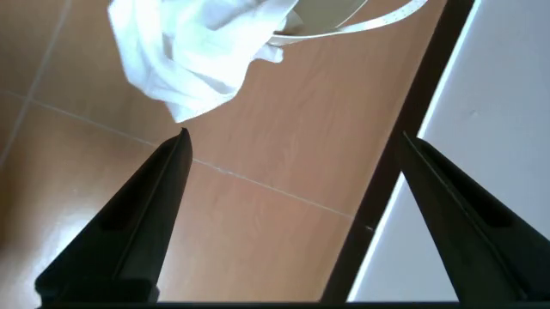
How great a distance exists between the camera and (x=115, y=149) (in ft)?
1.857

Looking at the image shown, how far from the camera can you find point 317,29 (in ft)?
1.169

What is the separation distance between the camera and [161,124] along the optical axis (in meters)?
0.588

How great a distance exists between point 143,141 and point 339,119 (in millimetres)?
467

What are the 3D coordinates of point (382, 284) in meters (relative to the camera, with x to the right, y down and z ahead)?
(0.278, 0.323, 0.693)

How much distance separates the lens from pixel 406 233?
0.688 meters

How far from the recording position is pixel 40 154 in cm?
52.6

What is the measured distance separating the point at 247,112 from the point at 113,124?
274 mm

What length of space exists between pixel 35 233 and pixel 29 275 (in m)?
0.083

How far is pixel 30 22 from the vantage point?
1.626ft

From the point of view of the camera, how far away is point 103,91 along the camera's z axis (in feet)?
1.792

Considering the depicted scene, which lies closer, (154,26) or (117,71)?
(154,26)

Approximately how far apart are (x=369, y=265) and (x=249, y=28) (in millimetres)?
682

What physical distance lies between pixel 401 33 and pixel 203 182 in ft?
2.159

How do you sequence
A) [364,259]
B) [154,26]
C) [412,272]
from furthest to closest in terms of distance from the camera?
[364,259], [412,272], [154,26]

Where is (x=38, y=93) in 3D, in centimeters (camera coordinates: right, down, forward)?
(-42.7, -11.3, 51.2)

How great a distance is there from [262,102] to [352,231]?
1.421ft

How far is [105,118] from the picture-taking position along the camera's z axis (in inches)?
21.76

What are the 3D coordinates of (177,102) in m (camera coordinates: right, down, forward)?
(-0.125, -0.069, 0.374)

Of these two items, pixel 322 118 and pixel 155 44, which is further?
pixel 322 118

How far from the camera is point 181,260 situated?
0.633 m

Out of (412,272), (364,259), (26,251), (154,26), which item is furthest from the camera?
(364,259)

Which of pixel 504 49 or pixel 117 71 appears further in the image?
pixel 504 49
